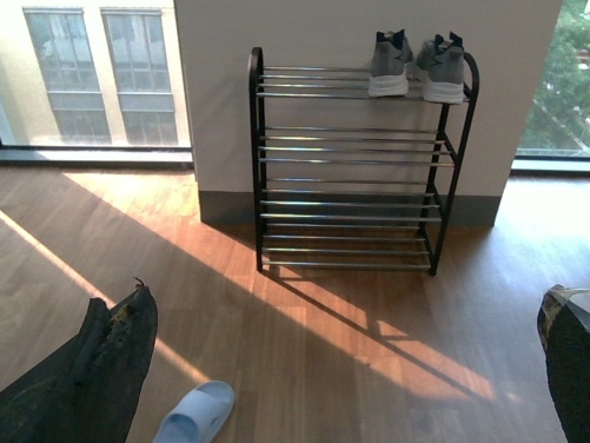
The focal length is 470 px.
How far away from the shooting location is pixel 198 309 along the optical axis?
1091mm

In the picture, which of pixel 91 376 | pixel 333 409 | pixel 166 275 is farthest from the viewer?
pixel 166 275

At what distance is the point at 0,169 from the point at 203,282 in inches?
38.07

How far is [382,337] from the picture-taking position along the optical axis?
3.362ft

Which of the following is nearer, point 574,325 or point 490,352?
point 574,325

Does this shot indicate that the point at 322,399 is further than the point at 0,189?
No

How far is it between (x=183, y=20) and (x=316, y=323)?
2.423ft

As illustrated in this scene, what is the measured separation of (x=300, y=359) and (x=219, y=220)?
0.529 metres

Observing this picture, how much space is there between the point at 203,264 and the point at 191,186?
0.394 metres

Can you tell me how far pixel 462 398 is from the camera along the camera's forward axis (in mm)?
907

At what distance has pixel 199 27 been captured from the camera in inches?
41.06

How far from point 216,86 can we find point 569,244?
1039 millimetres

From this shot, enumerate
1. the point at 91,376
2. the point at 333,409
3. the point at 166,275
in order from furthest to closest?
1. the point at 166,275
2. the point at 333,409
3. the point at 91,376

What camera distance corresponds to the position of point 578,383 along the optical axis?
8.6 centimetres

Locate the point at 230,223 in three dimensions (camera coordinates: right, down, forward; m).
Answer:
(-0.187, 0.004, 1.362)

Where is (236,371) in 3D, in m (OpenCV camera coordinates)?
(-0.118, 0.301, 0.955)

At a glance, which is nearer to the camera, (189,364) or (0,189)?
(189,364)

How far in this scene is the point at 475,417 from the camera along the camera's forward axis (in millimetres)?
878

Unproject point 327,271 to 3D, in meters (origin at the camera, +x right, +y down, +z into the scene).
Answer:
(0.083, 0.126, 1.194)

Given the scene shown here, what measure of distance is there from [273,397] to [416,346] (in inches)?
12.62

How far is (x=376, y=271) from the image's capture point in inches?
47.05

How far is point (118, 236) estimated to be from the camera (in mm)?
1312

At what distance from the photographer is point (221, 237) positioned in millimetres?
1311
